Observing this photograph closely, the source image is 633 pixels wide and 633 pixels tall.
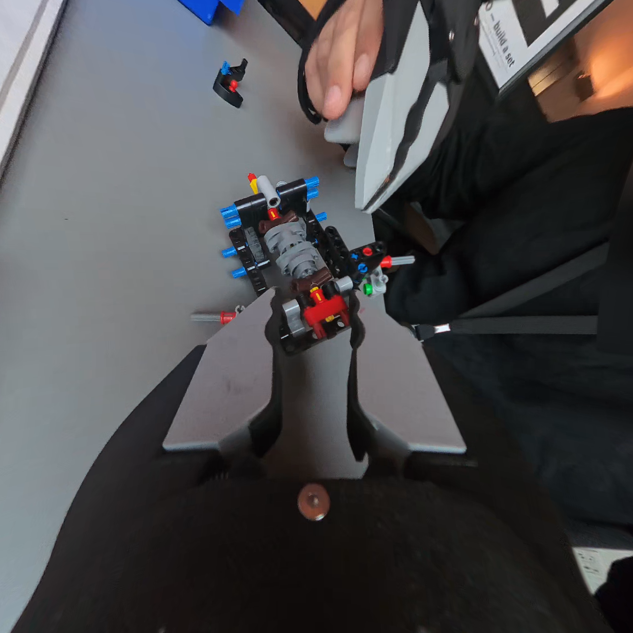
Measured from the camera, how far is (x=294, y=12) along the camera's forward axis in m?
0.399

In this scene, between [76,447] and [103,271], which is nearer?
[76,447]

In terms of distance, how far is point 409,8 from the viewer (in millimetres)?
132

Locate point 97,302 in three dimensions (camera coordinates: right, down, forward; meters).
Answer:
(-0.097, -0.006, 0.118)

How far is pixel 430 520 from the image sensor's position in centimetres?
4.7

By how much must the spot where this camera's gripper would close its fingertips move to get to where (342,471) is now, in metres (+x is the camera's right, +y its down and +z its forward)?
(0.017, 0.112, 0.014)

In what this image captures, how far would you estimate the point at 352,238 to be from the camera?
29.4cm

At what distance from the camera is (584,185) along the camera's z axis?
253mm

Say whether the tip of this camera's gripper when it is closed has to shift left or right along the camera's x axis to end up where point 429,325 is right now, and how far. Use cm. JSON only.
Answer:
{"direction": "right", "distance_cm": 12.0}

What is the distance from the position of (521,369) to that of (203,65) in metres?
0.397

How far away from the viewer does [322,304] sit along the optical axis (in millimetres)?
136

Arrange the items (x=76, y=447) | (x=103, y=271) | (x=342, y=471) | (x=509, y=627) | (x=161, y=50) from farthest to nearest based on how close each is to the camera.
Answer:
(x=161, y=50) > (x=342, y=471) > (x=103, y=271) > (x=76, y=447) > (x=509, y=627)

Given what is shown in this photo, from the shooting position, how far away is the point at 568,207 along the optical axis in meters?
0.255

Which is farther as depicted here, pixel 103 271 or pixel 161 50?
pixel 161 50

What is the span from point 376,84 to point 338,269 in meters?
0.097

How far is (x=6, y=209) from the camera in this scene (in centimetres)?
11.0

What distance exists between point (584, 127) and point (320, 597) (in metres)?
0.455

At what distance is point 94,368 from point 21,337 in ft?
0.082

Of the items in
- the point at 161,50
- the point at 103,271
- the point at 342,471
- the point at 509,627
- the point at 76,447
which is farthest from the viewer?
the point at 161,50

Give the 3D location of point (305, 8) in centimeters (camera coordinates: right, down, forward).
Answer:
(-1.6, -45.0, 38.7)

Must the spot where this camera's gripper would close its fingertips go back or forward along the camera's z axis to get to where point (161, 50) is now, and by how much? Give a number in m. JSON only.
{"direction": "forward", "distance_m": 0.057}

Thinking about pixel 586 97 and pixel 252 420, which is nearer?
pixel 252 420

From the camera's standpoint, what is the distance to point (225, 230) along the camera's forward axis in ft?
0.593

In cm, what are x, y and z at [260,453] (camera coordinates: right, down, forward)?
(-1.6, 3.9, 7.5)

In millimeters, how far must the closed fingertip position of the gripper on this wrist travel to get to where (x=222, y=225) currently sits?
85

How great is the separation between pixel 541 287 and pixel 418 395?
25.5cm

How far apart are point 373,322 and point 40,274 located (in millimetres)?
137
